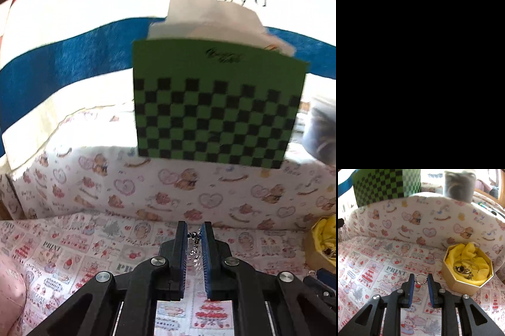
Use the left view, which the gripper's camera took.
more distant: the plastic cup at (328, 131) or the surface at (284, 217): surface at (284, 217)
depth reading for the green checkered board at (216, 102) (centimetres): 16
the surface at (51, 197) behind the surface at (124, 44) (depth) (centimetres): 16
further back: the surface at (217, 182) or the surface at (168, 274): surface at (217, 182)
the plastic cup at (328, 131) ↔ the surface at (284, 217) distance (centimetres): 16
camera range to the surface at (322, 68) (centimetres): 16
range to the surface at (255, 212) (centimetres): 25
